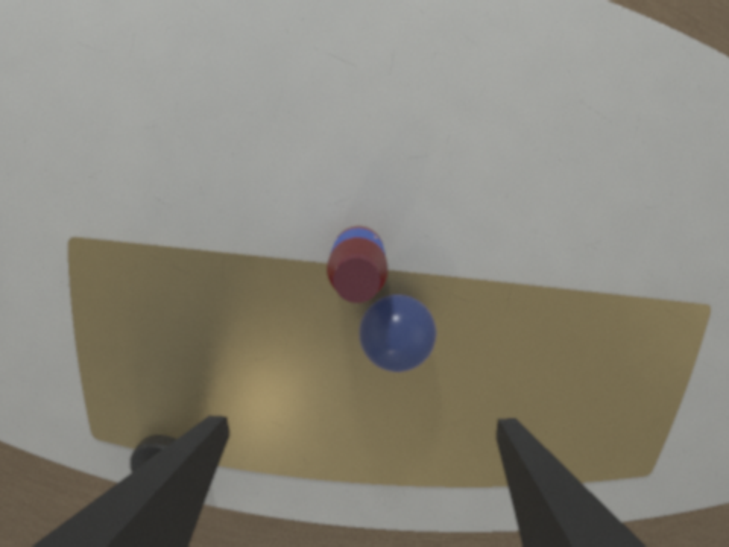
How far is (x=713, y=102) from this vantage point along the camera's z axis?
34.3 centimetres

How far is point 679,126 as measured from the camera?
1.151 ft

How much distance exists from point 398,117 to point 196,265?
0.712 ft

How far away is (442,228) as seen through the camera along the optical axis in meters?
0.378

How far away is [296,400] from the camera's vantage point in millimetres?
416

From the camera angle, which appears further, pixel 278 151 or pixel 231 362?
pixel 231 362

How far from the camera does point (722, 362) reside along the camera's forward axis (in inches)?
16.38

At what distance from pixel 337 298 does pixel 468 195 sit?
14.4cm

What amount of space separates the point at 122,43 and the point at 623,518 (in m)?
0.802

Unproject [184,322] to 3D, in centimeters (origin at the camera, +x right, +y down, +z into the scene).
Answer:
(-16.9, 4.6, 39.7)

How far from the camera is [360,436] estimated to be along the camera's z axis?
16.81 inches

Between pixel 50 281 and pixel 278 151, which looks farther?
pixel 50 281

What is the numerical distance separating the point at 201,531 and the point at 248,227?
165.5 centimetres

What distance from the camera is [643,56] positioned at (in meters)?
0.335

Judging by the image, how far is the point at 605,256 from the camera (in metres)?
0.384

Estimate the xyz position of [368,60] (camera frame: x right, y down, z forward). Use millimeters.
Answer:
(1, -176, 343)
